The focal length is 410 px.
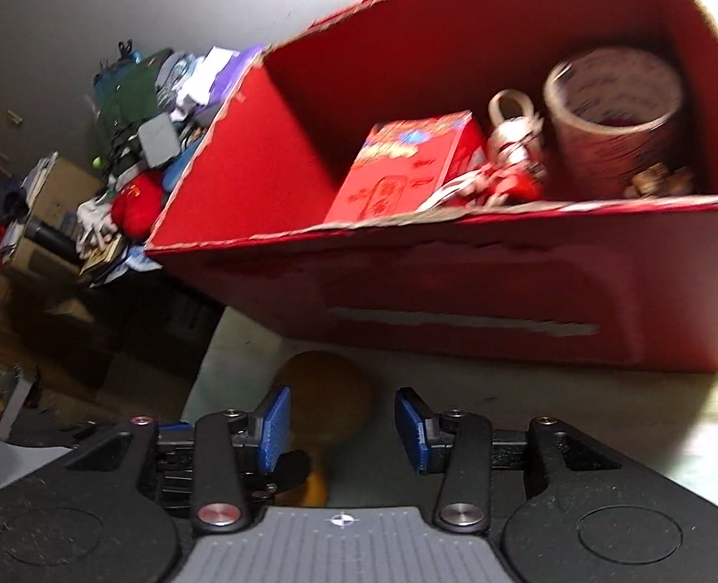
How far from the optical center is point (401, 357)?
24.3cm

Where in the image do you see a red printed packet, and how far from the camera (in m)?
(410, 166), 0.248 m

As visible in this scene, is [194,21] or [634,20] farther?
[194,21]

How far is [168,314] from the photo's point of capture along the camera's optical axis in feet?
4.03

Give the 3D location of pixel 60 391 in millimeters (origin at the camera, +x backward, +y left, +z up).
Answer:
(-1907, 1737, -582)

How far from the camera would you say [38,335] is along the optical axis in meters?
1.84

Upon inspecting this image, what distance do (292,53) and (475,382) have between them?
0.848 ft

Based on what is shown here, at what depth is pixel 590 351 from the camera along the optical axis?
0.15m

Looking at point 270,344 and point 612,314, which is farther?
point 270,344

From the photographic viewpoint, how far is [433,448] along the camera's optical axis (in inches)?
3.64

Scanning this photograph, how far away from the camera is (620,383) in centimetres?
16.1

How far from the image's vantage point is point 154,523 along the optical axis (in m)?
0.05

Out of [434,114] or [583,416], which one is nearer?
[583,416]

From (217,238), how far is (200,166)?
49mm

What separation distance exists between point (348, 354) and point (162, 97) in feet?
1.96

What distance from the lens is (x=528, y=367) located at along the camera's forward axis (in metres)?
0.19

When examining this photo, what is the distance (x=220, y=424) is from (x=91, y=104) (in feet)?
3.93

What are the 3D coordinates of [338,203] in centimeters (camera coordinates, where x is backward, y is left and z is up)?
(-26.8, 1.3, 5.8)
